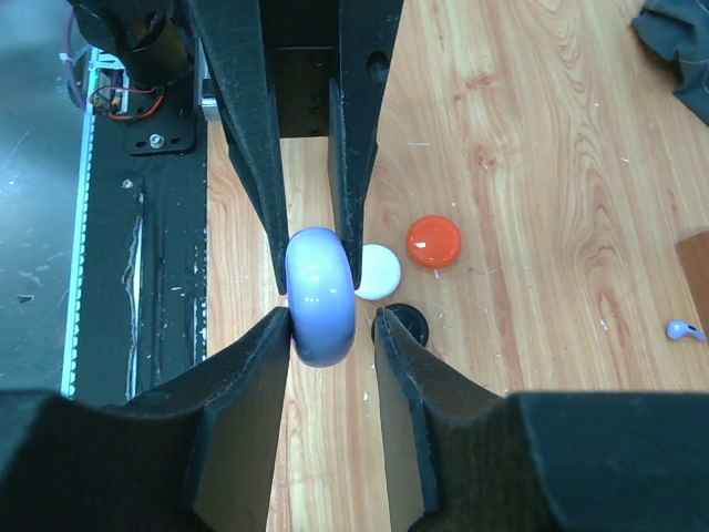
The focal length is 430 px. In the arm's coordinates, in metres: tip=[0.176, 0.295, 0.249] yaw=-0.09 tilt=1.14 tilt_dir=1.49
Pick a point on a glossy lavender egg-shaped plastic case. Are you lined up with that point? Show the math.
Glossy lavender egg-shaped plastic case: pixel (318, 276)
Spot straight below the gripper: (332, 319)
Offset right in the image ≈ -0.004 m
Offset up in the image ≈ 0.013 m
Image right, in the arm's axes = (cos(yaw), sin(yaw)) = (cos(-0.09), sin(-0.09)) = (0.996, -0.090)
Image up, in the arm's axes = (-sin(yaw), cos(yaw)) = (0.090, 0.996)
Move = offset right × image right + offset up × image up = -0.004 × (0.996, -0.090) + 0.013 × (0.090, 0.996) = (-0.003, 0.013) m
New position = tip + move = (0.176, 0.295) + (-0.003, 0.013) = (0.173, 0.308) m
Distance to move = √((-0.003)² + 0.013²) = 0.013 m
Lined up (within 0.02 m)? 0.013 < 0.02, so yes
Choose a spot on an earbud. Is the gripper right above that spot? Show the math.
Earbud: pixel (678, 327)
Spot straight below the gripper: (332, 319)
Offset right in the image ≈ 0.284 m
Offset up in the image ≈ 0.025 m
Image right, in the arm's axes = (cos(yaw), sin(yaw)) = (cos(-0.09), sin(-0.09)) = (0.996, -0.090)
Image up, in the arm's axes = (-sin(yaw), cos(yaw)) = (0.090, 0.996)
Move = offset right × image right + offset up × image up = 0.284 × (0.996, -0.090) + 0.025 × (0.090, 0.996) = (0.285, -0.001) m
New position = tip + move = (0.176, 0.295) + (0.285, -0.001) = (0.461, 0.294) m
Distance to move = √(0.285² + (-0.001)²) = 0.285 m
Lined up (within 0.02 m)? 0.285 ≥ 0.02, so no
